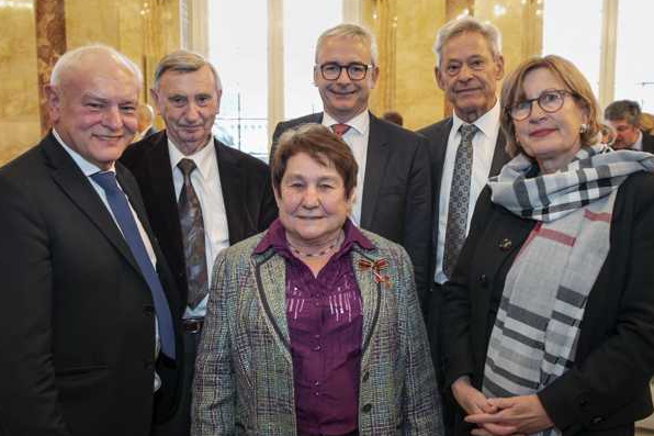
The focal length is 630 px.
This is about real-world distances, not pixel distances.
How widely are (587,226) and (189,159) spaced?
1.52 meters

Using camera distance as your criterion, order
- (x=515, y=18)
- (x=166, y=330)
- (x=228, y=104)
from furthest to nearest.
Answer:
1. (x=228, y=104)
2. (x=515, y=18)
3. (x=166, y=330)

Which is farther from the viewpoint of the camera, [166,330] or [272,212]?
[272,212]

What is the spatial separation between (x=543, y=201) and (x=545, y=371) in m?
0.51

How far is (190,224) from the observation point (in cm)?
250

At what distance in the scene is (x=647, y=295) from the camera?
70.8 inches

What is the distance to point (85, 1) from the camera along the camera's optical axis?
26.5 ft

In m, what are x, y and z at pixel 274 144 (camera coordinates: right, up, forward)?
(-0.18, 0.25, 2.17)

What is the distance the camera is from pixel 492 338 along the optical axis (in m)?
2.03

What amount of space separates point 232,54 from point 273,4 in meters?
0.96

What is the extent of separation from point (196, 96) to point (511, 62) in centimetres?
625

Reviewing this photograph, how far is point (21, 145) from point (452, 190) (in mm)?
7261

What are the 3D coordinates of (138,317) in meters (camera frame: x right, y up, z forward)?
(-0.57, -0.30, 1.91)

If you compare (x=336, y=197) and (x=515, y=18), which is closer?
(x=336, y=197)

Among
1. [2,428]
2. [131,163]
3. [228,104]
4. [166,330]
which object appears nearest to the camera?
[2,428]

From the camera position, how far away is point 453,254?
2743 mm

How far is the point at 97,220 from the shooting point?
6.08 ft

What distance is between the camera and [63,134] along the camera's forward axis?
1948mm

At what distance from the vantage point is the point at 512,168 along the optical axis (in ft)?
7.02

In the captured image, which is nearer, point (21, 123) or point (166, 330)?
point (166, 330)

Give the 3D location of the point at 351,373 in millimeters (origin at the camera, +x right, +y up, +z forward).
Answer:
(74, -468, 1899)

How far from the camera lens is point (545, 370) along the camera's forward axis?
1.90 m

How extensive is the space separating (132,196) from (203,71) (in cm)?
62
